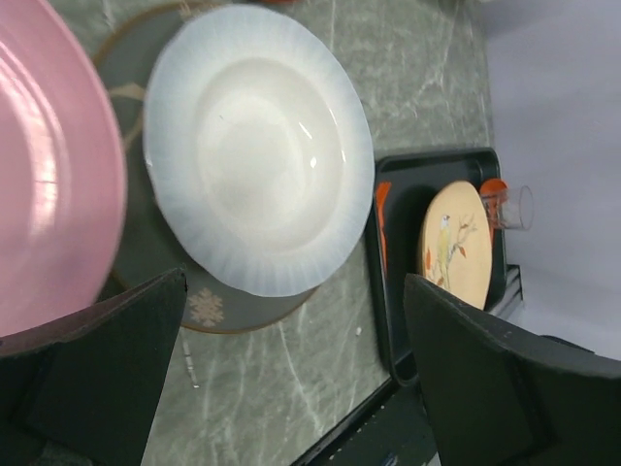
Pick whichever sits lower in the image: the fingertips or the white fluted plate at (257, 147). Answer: The fingertips are lower in the image.
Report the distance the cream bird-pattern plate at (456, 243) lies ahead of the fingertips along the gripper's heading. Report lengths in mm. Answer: The gripper's remaining advance to be level with the cream bird-pattern plate at (456, 243) is 239 mm.
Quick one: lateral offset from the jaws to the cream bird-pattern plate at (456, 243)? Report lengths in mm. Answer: The left/right displacement of the cream bird-pattern plate at (456, 243) relative to the tool tip is 201 mm right.
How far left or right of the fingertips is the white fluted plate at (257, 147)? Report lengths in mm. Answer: Measured left/right from the fingertips, the white fluted plate at (257, 147) sits 32 mm left.
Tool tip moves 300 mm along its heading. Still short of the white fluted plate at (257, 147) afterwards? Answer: No
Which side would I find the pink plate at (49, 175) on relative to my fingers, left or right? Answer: The side of the gripper that the pink plate at (49, 175) is on is the left.
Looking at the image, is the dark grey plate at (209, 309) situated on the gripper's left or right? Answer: For alignment with the dark grey plate at (209, 309), the direction of travel is left.
